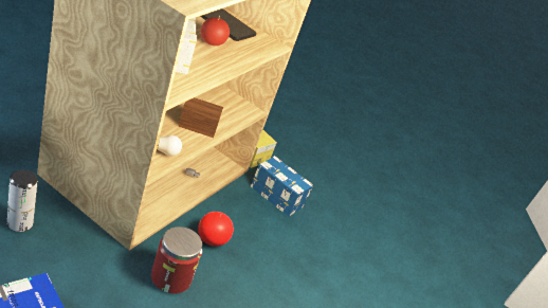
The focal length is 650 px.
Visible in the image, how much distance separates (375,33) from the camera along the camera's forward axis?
264.8 centimetres

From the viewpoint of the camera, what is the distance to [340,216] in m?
1.68

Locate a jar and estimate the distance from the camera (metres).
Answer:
[177, 259], 1.254 metres

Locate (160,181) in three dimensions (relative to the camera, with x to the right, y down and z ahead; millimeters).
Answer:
(-277, 67, 1558)

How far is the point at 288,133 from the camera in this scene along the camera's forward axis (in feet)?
6.24

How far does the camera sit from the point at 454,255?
1.70 m

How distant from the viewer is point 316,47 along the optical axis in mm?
2398

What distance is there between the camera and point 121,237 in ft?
4.49

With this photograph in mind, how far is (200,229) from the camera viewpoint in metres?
1.43

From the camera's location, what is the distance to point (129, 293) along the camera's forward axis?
1281 millimetres
